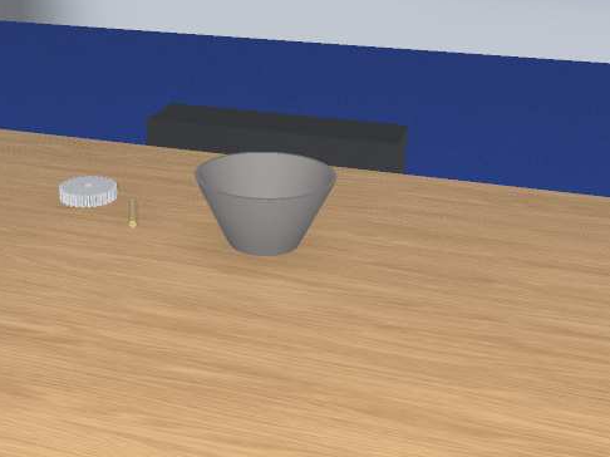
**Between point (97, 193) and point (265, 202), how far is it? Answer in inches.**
around 8 in

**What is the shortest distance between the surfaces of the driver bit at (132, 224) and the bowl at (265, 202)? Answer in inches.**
around 3 in

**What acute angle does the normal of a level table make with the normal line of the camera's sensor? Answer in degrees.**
around 67°

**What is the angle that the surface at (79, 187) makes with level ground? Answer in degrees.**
around 1°

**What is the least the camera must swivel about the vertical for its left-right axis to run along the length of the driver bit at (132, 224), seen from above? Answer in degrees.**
around 79°

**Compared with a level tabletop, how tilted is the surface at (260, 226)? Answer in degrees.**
around 65°

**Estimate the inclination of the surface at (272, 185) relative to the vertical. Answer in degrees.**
around 25°

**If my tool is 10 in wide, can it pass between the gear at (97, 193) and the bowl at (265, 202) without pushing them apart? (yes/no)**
no

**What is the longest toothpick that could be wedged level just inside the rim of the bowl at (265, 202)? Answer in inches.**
around 4 in

